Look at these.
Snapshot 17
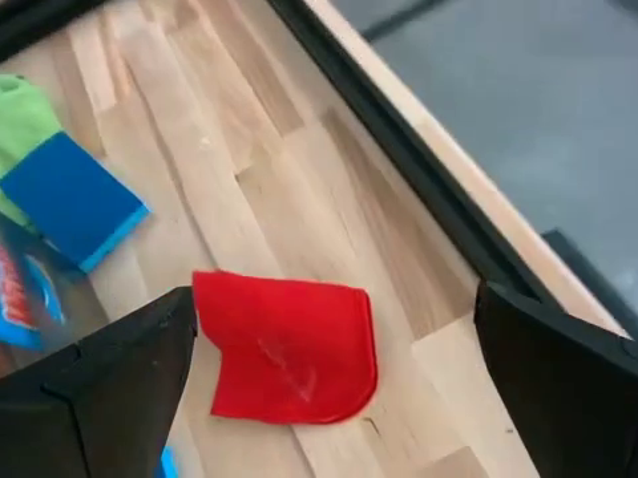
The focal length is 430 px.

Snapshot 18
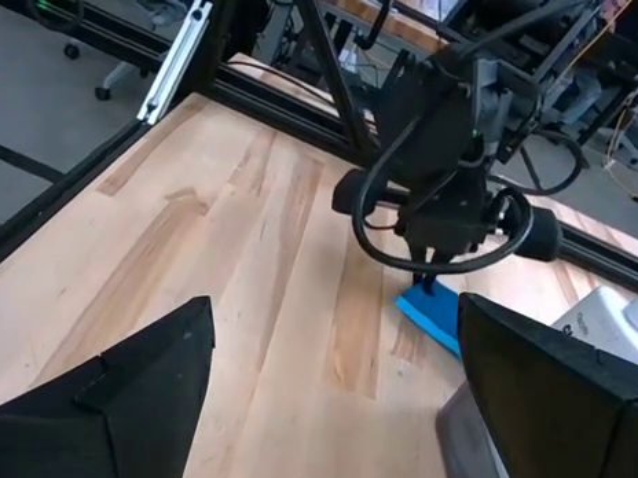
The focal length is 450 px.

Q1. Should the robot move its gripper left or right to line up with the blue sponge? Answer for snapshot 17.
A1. left

